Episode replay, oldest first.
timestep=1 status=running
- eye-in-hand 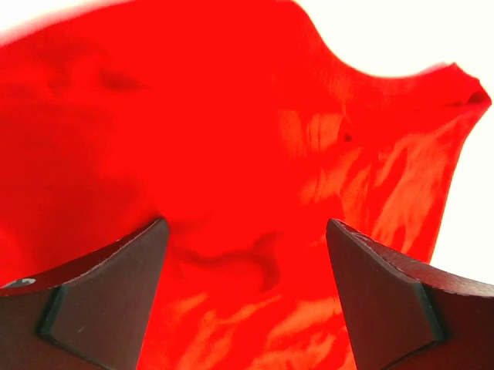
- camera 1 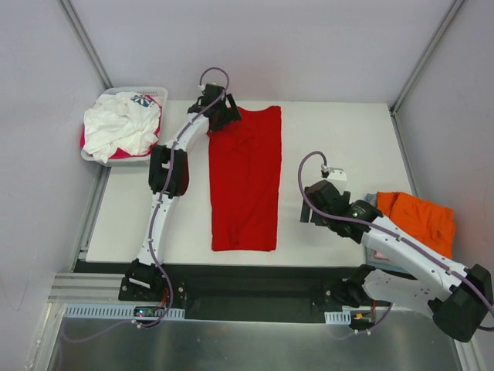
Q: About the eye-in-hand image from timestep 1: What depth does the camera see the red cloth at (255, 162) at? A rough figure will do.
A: Roughly 170mm from the viewpoint.
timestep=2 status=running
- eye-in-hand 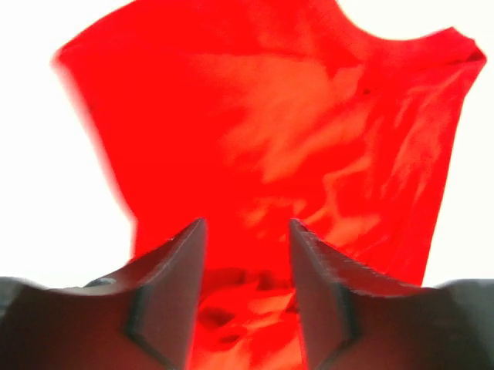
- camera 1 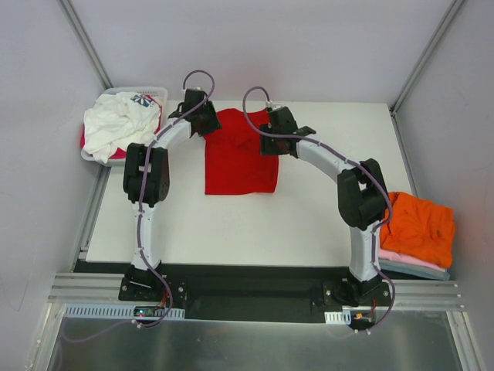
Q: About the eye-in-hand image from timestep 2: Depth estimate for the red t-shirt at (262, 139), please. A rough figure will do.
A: Roughly 211mm.
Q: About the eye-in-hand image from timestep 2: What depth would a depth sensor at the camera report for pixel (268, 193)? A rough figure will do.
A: Approximately 216mm.
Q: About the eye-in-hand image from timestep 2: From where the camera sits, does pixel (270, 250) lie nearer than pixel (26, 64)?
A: No
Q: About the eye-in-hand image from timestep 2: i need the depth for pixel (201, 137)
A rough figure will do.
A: The depth is 193mm.
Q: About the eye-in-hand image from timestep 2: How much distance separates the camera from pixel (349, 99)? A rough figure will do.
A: It's 232mm away.
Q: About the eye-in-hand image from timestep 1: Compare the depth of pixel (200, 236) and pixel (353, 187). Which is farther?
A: Pixel (353, 187) is further.
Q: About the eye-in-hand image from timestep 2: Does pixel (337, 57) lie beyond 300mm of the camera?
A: No
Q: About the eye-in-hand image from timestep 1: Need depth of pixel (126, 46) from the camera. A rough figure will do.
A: 132mm.
